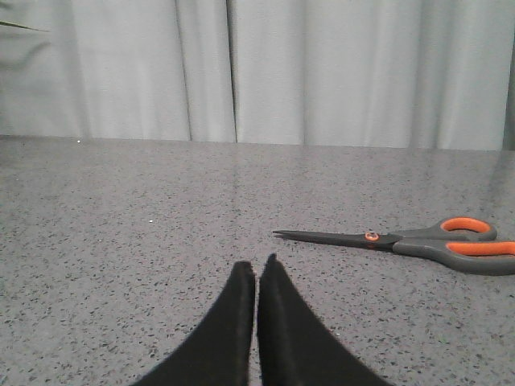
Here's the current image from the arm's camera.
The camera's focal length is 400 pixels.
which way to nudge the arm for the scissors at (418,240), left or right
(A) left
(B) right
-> (B) right
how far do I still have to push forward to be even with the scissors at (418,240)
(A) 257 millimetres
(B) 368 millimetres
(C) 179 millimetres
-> (C) 179 millimetres
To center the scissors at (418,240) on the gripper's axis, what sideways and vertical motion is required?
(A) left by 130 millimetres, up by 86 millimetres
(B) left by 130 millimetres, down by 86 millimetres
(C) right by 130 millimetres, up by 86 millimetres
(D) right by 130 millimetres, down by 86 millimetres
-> (D) right by 130 millimetres, down by 86 millimetres
